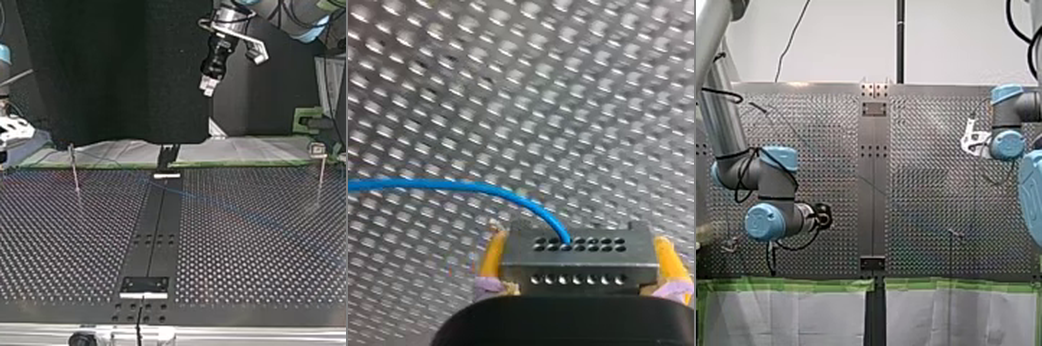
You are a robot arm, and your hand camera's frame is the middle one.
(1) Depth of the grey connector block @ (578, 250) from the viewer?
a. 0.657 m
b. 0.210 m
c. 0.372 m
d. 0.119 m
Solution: d. 0.119 m
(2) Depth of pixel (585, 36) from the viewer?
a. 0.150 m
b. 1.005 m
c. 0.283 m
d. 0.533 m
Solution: c. 0.283 m
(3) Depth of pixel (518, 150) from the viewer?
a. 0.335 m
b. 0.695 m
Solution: a. 0.335 m
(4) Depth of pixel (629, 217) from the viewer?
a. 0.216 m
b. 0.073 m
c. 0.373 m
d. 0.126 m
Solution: c. 0.373 m
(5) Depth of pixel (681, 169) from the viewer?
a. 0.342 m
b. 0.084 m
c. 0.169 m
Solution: a. 0.342 m
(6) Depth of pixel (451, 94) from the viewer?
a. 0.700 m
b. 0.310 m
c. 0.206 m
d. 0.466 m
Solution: b. 0.310 m
